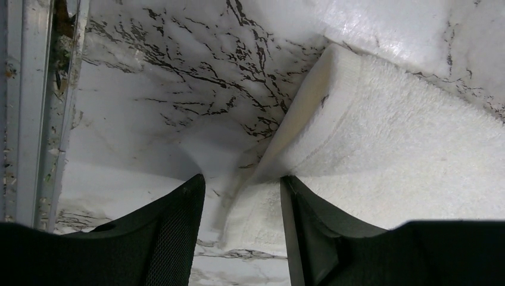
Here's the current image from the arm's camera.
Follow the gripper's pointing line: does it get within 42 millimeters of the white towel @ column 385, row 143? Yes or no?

no

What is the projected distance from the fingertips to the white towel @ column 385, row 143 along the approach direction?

0.4 inches

